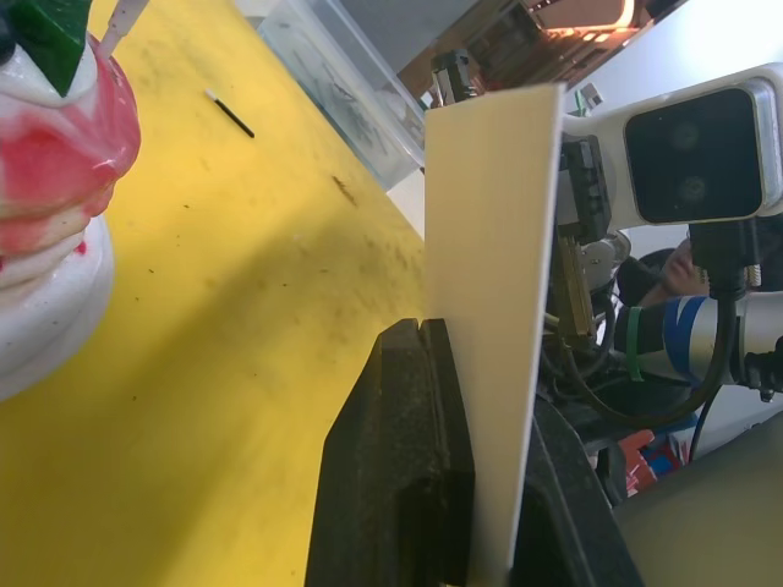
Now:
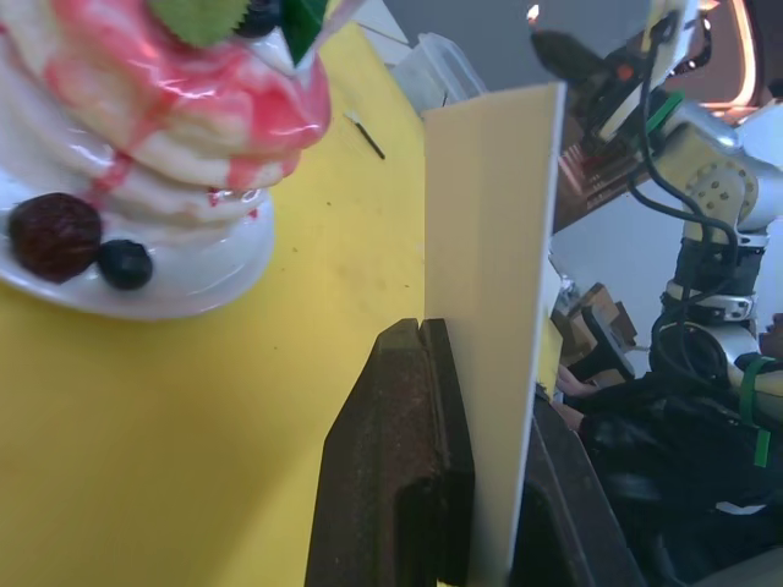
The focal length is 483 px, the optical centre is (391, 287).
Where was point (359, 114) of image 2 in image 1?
[217, 88]
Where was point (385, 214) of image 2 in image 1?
[261, 202]
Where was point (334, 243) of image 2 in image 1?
[199, 252]
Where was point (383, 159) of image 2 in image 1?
[253, 138]
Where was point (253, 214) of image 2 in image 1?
[81, 248]
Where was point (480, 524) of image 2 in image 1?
on the gripper
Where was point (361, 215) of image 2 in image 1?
[230, 211]
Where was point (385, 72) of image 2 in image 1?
[248, 29]
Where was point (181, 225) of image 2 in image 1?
out of view
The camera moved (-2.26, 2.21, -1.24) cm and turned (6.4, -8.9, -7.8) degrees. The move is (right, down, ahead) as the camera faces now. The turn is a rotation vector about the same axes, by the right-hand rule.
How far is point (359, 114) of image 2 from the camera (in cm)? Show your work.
Match in image 1: (217, 88)
Lens distortion: small
With the camera's turn undone = (217, 88) rotated by (-6.4, 8.9, 7.8) degrees = (325, 140)
Disparity in x = 325 - 359 = -34 px
Pixels from centre = 325 - 391 = -66 px
Depth = (focal length × move right - pixels from centre × move ahead) / disparity = (483 × (-2.26) - (-66) × (-1.24)) / (-34) = (-1091.58 - 81.84) / (-34) = -1173.42 / (-34) = 34.5 cm
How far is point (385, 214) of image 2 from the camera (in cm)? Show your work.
Match in image 1: (261, 202)
Lens distortion: small
With the camera's turn undone = (261, 202) rotated by (-6.4, 8.9, 7.8) degrees = (348, 247)
Disparity in x = 348 - 385 = -37 px
Pixels from centre = 348 - 391 = -43 px
Depth = (focal length × move right - pixels from centre × move ahead) / disparity = (483 × (-2.26) - (-43) × (-1.24)) / (-37) = (-1091.58 - 53.32) / (-37) = -1144.9 / (-37) = 30.9 cm
